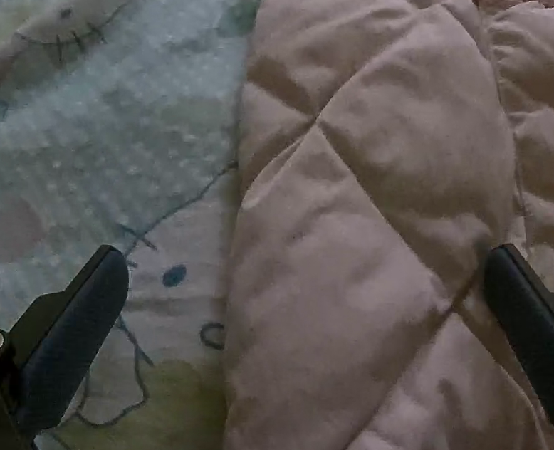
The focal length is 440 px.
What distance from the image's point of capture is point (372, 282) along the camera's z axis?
0.329 ft

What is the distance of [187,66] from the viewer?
16.2 cm

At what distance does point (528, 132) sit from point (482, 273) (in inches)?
1.86

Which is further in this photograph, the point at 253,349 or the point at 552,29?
the point at 552,29

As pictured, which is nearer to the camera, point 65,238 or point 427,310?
point 427,310

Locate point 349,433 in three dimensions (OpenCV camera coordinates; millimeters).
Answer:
(15, 47, 89)

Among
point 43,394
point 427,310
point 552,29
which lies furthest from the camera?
point 552,29

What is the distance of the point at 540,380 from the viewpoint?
3.07 inches

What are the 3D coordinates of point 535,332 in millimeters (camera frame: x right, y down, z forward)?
(55, 26, 82)

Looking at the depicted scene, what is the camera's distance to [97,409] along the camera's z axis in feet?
0.374

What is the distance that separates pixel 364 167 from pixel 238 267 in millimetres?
41

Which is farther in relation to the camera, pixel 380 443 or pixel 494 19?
pixel 494 19

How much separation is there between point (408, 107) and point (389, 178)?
2.3cm

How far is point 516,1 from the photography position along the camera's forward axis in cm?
13.9

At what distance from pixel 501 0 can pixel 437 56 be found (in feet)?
0.181

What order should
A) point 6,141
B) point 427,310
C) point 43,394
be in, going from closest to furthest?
point 43,394, point 427,310, point 6,141

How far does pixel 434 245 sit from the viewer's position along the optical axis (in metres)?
0.104

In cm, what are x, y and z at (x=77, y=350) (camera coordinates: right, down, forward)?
(-4.4, 3.0, 8.8)

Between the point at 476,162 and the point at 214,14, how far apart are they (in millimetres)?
129

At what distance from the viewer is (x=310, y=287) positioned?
0.330 ft

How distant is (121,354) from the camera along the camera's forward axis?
122 mm

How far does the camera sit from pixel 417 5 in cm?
14.0

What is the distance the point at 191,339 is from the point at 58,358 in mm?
50
